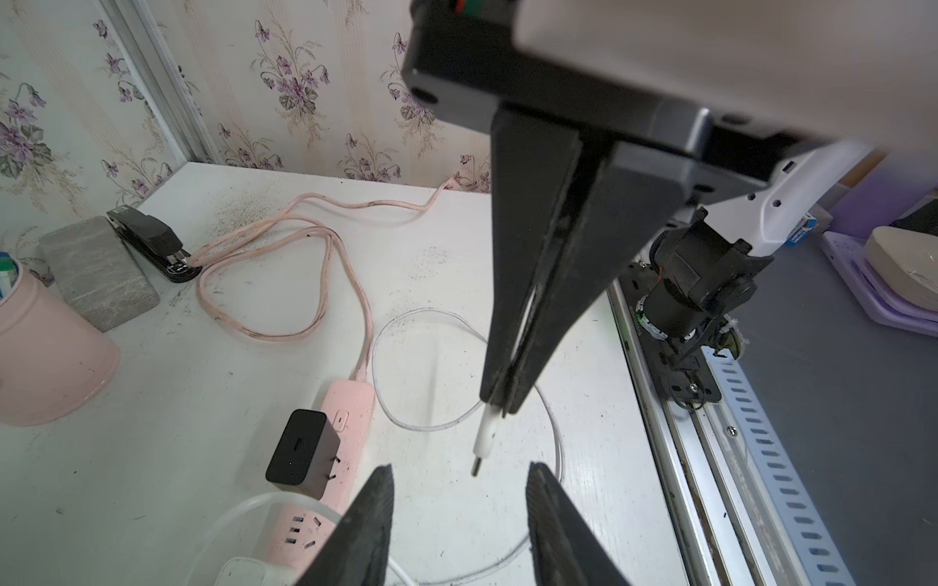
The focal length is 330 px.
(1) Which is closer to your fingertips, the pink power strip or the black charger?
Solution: the black charger
